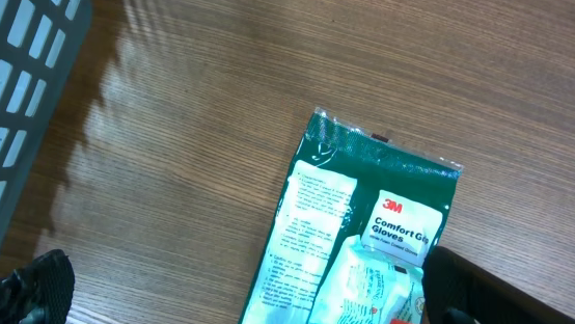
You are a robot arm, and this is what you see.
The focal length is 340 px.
- Advance the TCP 9cm along its approach direction: would it remain short of the green glove package at (x=366, y=195)?
- yes
- What direction, left or right, puts the gripper in line with the green glove package at (x=366, y=195)? Answer in a sentence.
- The answer is right.
